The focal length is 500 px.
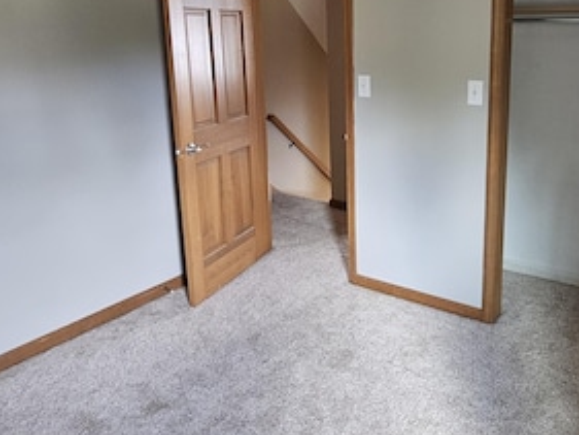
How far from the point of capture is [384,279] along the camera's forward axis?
2953 millimetres

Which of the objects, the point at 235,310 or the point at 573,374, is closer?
the point at 573,374

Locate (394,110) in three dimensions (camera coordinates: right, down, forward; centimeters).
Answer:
(57, -57, 254)

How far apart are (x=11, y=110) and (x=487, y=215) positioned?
2219 millimetres

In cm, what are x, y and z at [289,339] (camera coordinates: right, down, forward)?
(4, 57, 267)

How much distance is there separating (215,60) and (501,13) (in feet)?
5.25

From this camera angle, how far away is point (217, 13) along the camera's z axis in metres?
2.80

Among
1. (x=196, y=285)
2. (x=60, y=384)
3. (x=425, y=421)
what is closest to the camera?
(x=425, y=421)

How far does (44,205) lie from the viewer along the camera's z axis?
8.65 feet

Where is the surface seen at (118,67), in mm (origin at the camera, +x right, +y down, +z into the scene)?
(-840, -796, 2698)

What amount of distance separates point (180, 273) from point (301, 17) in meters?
2.46

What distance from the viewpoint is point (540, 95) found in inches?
101

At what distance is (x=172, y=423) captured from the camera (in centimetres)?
225

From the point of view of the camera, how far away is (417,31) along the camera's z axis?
7.57 ft

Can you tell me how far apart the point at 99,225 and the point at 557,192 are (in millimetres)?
2499

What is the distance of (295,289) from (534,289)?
141 cm

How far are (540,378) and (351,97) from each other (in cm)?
164

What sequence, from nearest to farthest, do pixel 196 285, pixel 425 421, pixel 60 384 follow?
pixel 425 421
pixel 60 384
pixel 196 285

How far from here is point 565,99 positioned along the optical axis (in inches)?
97.6

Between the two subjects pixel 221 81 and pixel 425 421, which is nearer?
pixel 425 421

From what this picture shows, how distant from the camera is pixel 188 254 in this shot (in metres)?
2.96

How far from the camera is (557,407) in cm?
201

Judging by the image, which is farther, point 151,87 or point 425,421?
point 151,87
